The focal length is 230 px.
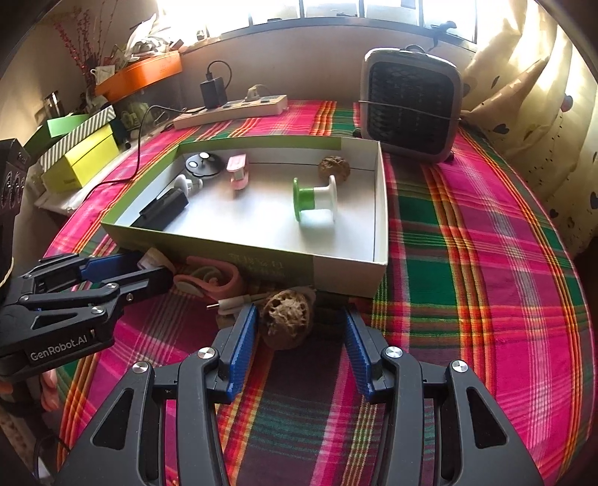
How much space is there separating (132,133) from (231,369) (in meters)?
0.682

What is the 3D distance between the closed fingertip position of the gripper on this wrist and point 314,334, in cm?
1.5

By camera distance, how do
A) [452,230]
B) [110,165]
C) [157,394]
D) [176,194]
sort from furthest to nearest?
[110,165]
[176,194]
[452,230]
[157,394]

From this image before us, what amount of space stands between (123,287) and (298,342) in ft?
0.344

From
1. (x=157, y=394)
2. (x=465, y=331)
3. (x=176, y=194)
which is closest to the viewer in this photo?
(x=157, y=394)

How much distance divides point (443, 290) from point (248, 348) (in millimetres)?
125

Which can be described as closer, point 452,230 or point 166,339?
point 166,339

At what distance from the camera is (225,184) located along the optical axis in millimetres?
221

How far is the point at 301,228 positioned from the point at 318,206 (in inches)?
0.85

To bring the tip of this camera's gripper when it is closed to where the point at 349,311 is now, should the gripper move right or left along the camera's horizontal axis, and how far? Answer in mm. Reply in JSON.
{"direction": "right", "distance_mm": 24}

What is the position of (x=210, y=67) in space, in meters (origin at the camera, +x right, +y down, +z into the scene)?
(-0.237, -0.504, 0.449)

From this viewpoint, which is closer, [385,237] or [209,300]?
[385,237]

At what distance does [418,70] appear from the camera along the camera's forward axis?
152 mm

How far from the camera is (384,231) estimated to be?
0.408 feet

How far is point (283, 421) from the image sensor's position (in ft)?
0.303

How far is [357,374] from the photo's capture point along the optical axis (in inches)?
3.19

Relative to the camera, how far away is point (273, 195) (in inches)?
7.88

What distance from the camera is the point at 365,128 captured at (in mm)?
231

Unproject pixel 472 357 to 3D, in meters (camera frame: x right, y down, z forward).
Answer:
(0.105, 0.064, 0.097)

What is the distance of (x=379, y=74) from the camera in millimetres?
176

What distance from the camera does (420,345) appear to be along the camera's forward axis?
11.0 centimetres

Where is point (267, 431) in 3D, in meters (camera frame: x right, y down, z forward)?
(-0.015, 0.091, 0.089)

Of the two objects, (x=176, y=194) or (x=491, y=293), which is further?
(x=176, y=194)

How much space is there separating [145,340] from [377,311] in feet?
0.500

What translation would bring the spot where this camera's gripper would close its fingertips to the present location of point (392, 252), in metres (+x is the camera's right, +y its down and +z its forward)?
(0.066, -0.035, 0.024)

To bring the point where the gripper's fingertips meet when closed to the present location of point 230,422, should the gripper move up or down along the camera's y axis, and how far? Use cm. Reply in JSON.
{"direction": "down", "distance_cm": 5.3}

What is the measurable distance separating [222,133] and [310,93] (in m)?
0.277
